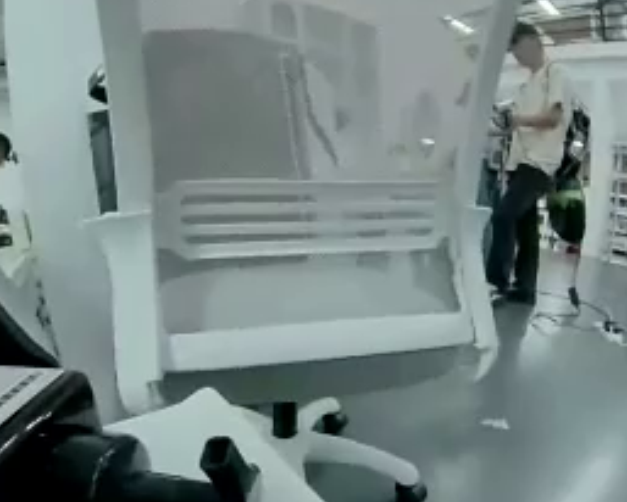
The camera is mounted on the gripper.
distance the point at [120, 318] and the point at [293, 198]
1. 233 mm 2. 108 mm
1. 233 mm
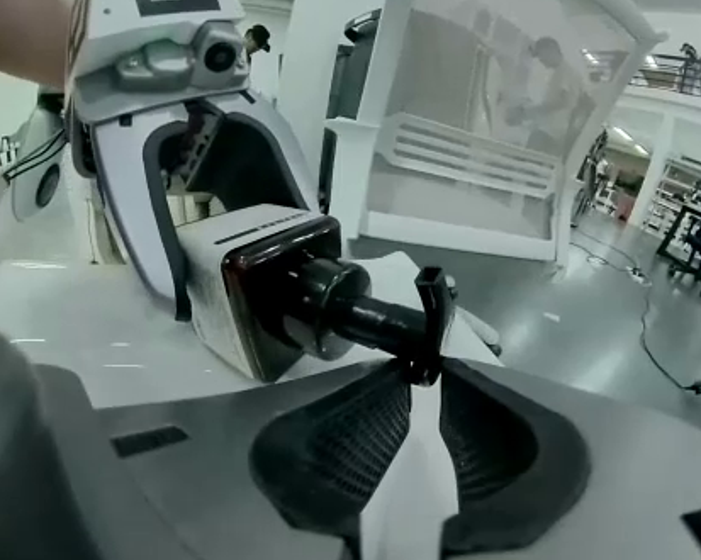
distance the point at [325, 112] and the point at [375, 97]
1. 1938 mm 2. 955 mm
2. 955 mm
